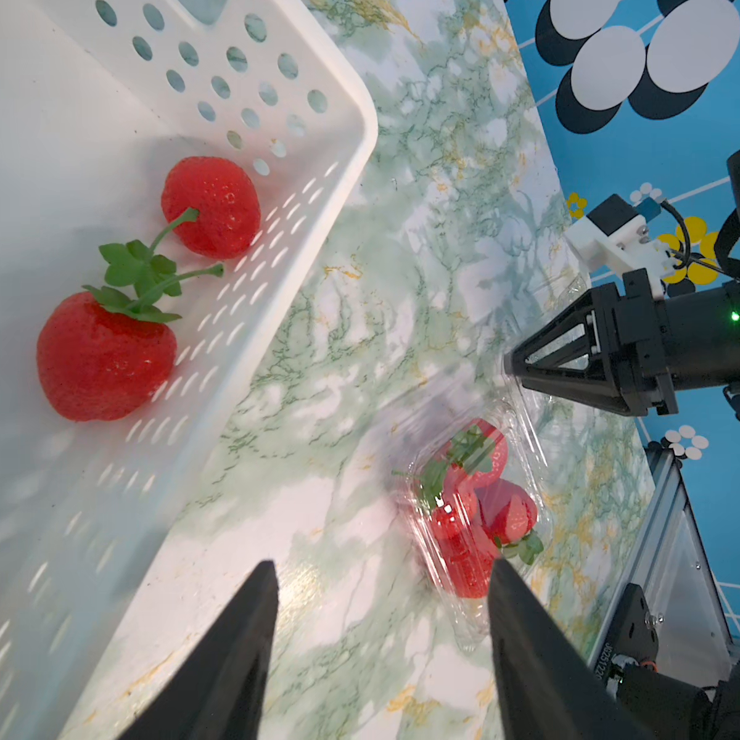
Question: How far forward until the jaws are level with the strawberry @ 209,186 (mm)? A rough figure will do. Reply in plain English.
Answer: Around 119mm forward.

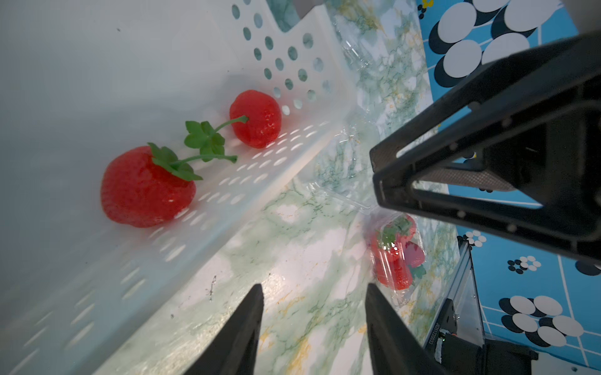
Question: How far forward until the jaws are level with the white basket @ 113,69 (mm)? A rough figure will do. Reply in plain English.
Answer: Around 72mm forward.

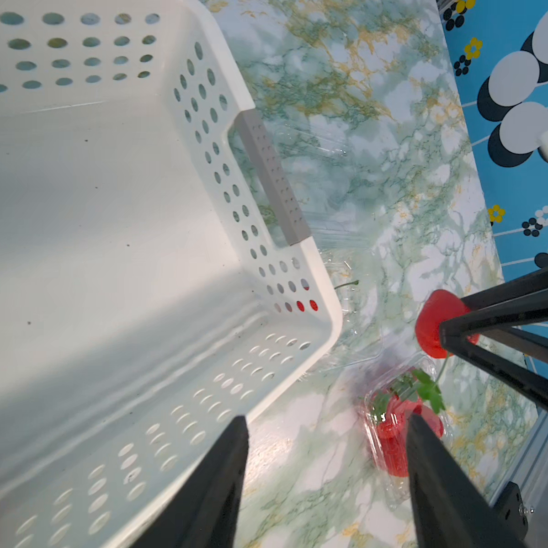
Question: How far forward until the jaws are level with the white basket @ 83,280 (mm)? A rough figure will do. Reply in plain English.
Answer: Around 103mm forward.

